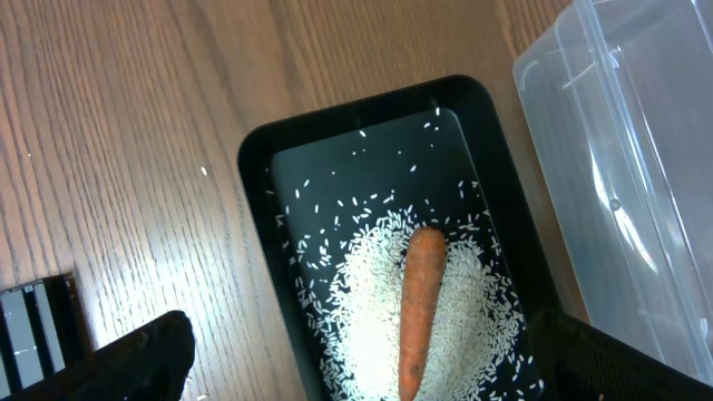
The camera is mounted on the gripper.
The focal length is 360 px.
closest between the surface at column 558, row 78 and the surface at column 651, row 237: the surface at column 651, row 237
distance from camera to the surface at column 162, row 49: 27.7 cm
camera-to-surface at column 605, row 177 distance: 23.3 cm
lens-to-surface at column 375, row 85 distance: 29.4 cm
the surface at column 460, row 276 depth (from camera): 28.6 cm
the surface at column 264, row 33 z-depth: 28.8 cm
straight-line distance the surface at column 651, row 237 to the surface at column 162, row 49: 35.8 cm
